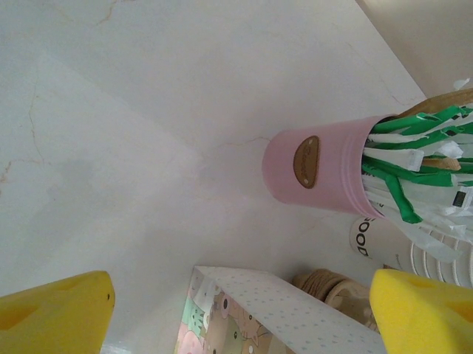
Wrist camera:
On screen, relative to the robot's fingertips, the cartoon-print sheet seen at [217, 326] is lower.
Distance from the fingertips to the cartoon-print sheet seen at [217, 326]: 20.2 centimeters.
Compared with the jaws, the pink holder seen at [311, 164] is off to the right.
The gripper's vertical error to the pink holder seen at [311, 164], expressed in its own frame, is 5.0 centimeters down.
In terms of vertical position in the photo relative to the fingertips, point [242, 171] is further up.
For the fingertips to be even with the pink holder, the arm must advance 21.5 centimeters.
